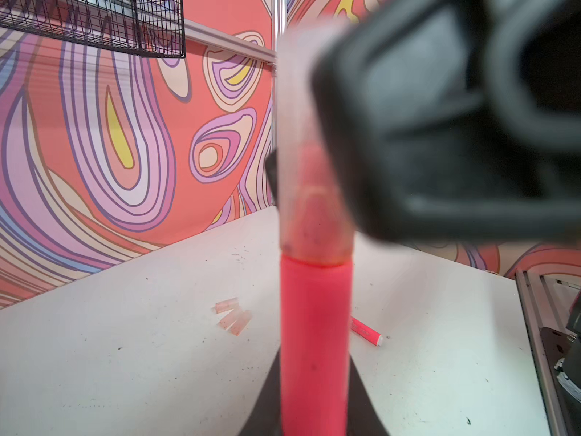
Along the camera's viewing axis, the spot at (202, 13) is 59.4 centimeters out.
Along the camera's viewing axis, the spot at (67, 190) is 49.0 centimeters out.
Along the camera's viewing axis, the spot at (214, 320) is 39.7 centimeters out.
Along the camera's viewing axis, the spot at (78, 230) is 51.5 centimeters out.
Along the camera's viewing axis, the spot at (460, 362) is 32.1 centimeters out.
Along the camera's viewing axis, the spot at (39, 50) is 42.9 centimeters out.
